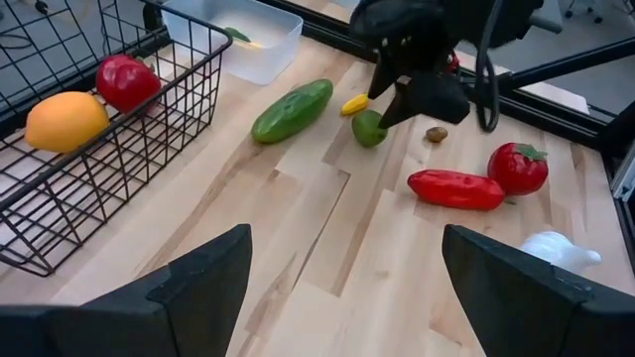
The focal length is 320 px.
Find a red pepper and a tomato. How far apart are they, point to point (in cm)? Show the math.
Red pepper: pixel (448, 188), depth ~ 39.0 cm
Tomato: pixel (517, 167), depth ~ 39.8 cm
Gap in the image plane ~ 9.4 cm
Depth gap = 39.8 - 39.0 = 0.8 cm
Distance = sqrt(gap in the image plane**2 + depth gap**2) = sqrt(9.4**2 + 0.8**2) = 9.4 cm
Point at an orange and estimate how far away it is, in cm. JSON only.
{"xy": [66, 118], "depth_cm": 32.2}
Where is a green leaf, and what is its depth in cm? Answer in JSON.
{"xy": [537, 155], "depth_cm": 40.3}
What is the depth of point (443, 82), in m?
0.319
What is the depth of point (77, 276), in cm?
27.9
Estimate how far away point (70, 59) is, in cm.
39.8
